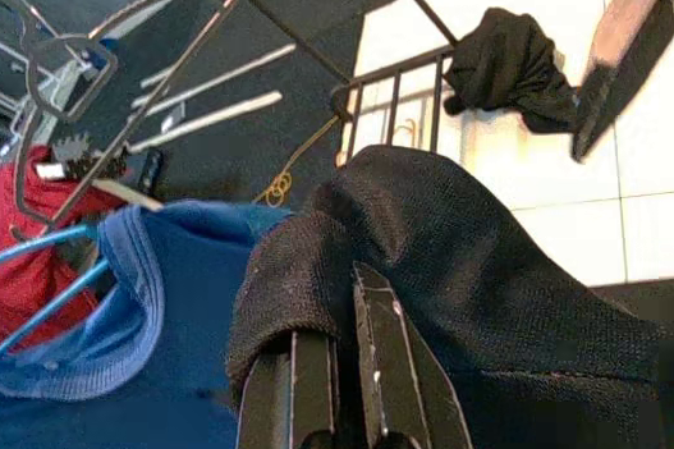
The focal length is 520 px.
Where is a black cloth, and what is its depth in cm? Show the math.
Position in the image: (504, 68)
Edges: (453, 57), (566, 80)
Apparent size = √((566 - 453)² + (80 - 57)²) = 115 px
Physical size ≈ 20.9 cm
Distance = focal length × physical size / apparent size = 520 × 20.9 / 115 = 94.5 cm
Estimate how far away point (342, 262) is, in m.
0.098
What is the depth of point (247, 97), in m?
1.726
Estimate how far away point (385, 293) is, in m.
0.086
